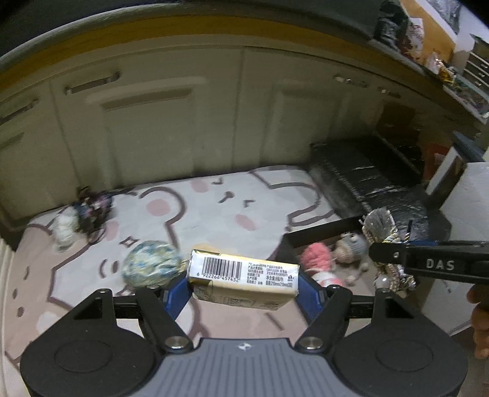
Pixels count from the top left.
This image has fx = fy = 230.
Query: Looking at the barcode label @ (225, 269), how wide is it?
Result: Somewhere near 1.2 cm.
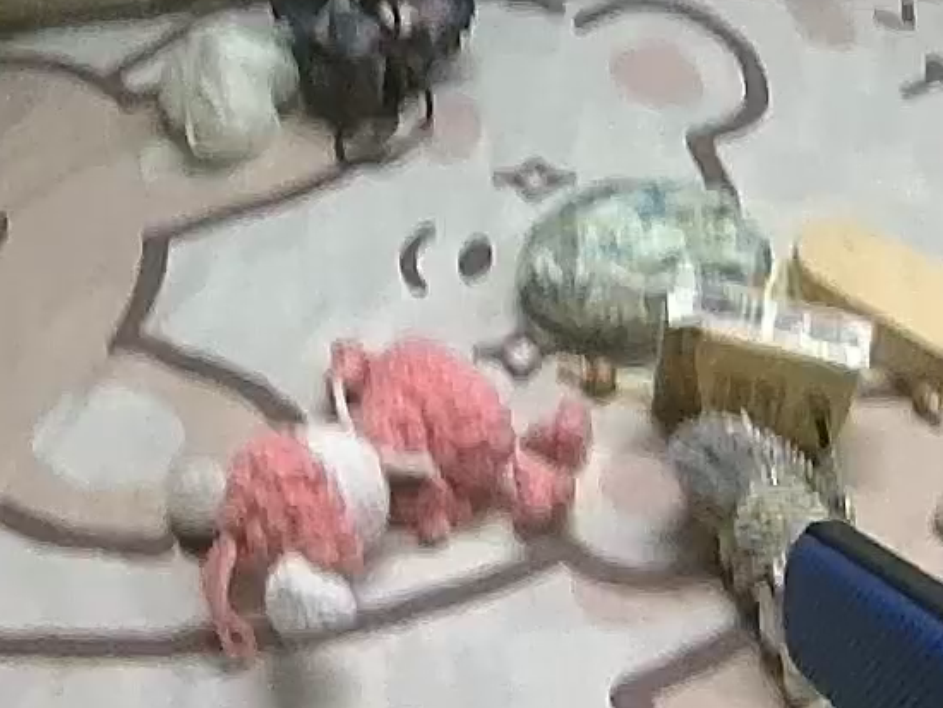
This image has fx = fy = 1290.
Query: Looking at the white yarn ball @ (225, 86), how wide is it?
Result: Somewhere near 6.8 cm.
